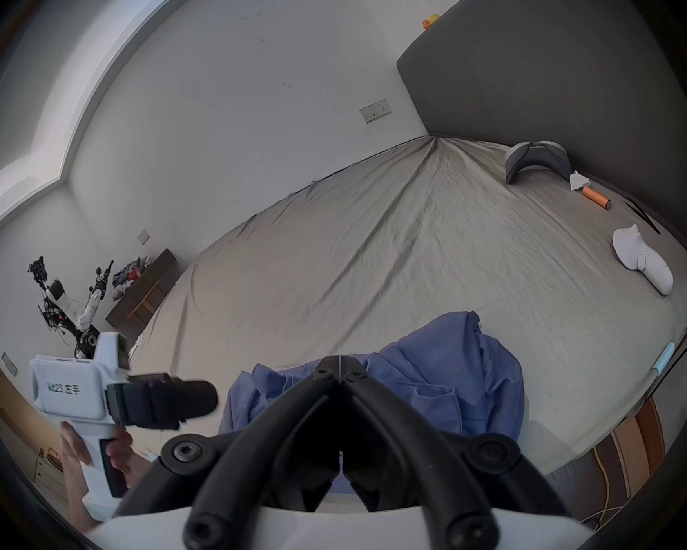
> Give me the range from the camera to the point at (198,141).
Approximately 1117 mm
> Would you say the point at (404,247) or the point at (297,93) is farther from the camera?
The point at (297,93)
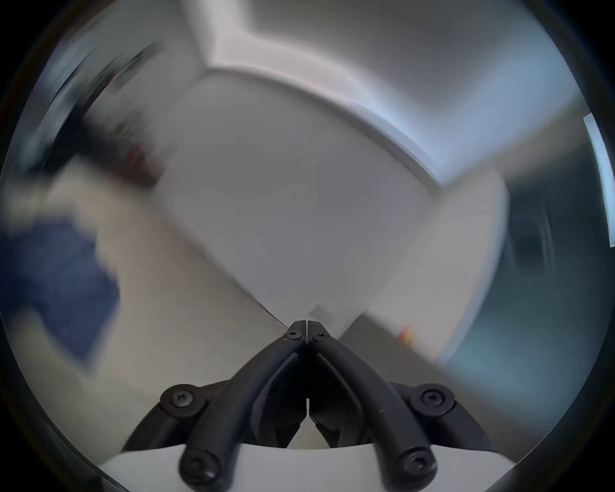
> Give me the range from the camera to the point at (457,263).
Approximately 916 mm
> Would you say the point at (192,133) or the point at (154,268) is farther from the camera?
The point at (192,133)
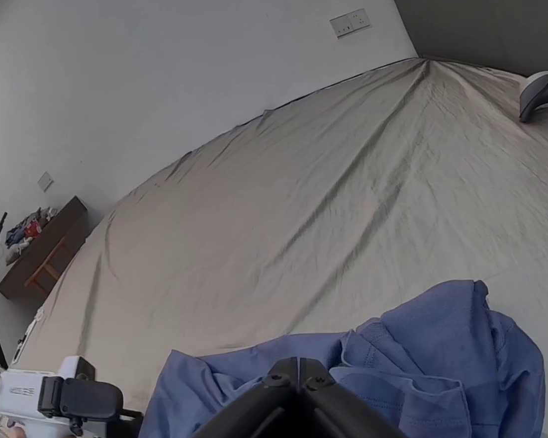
> Give me the range from the camera to the point at (345,259).
Approximately 335 mm
> Would you say the point at (175,12) or the point at (300,138) is farther from the camera?
The point at (175,12)
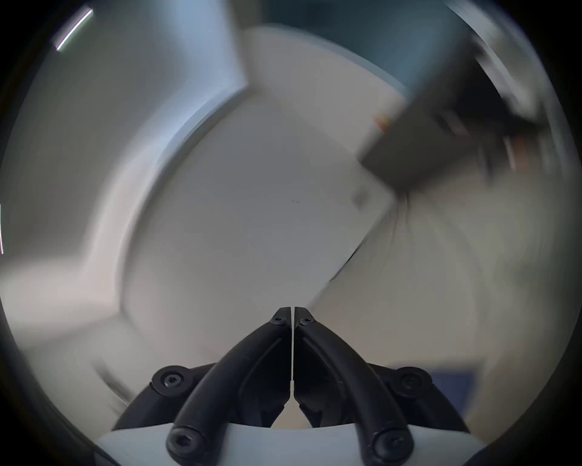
> Give me the range from the camera to the point at (382,255).
Approximately 841 mm
